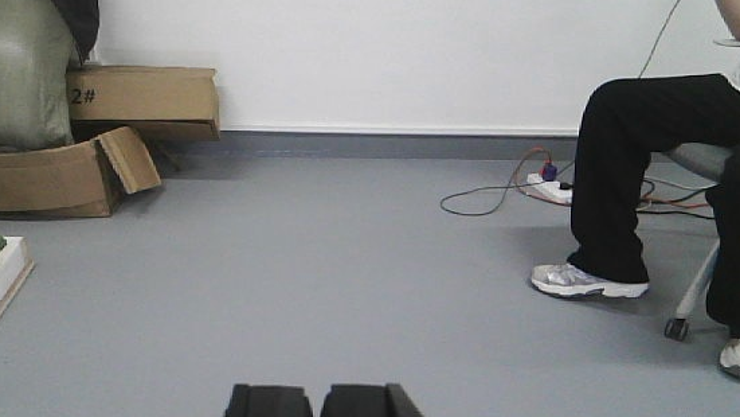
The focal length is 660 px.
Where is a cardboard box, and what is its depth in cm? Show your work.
Position in the image: (165, 102)
Opposite edges: (142, 134), (144, 67)
Span in the image = sqrt((144 - 142)^2 + (134 - 67)^2) = 67 px
Real span ≈ 24.1 cm
Distance = focal length * real span / span in the image = 660 * 24.1 / 67 = 237.4 cm
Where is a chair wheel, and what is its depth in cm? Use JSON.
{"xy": [676, 328], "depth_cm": 169.3}
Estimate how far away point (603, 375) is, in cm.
157.0
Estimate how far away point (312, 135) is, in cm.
268.5
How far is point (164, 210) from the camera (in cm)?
228.4
